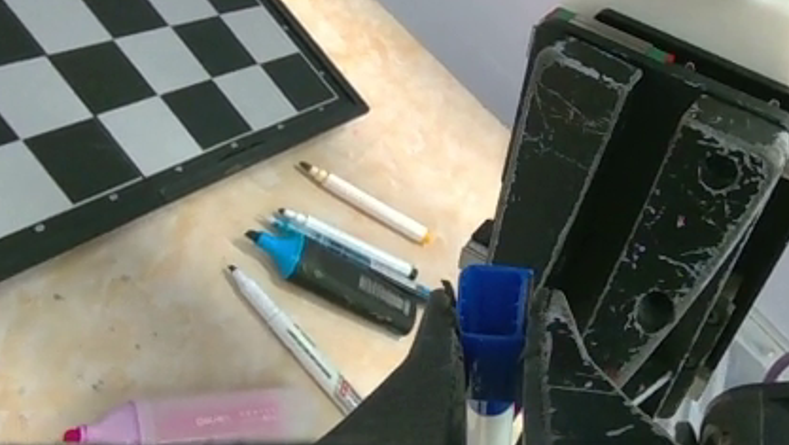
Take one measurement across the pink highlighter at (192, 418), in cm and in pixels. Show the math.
Physical size ~ 8.9 cm
Edges: (91, 423), (308, 414)
Size in pixels = sqrt((308 - 91)**2 + (423 - 414)**2) = 217 px
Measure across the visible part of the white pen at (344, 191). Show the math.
Physical size ~ 8.8 cm
Edges: (297, 165), (429, 239)
Size in pixels = sqrt((429 - 297)**2 + (239 - 165)**2) = 151 px
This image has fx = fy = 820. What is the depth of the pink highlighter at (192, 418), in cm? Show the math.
Depth = focal length * physical size / size in pixels = 820 * 8.9 / 217 = 33.6 cm
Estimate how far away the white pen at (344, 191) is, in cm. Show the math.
Depth = focal length * physical size / size in pixels = 820 * 8.8 / 151 = 47.8 cm
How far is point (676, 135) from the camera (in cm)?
16.6
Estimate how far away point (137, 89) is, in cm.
39.1
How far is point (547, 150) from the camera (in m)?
0.179
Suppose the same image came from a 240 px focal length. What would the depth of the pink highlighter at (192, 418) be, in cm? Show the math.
Depth = focal length * physical size / size in pixels = 240 * 8.9 / 217 = 9.8 cm
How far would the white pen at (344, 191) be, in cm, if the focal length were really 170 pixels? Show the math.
Depth = focal length * physical size / size in pixels = 170 * 8.8 / 151 = 9.9 cm
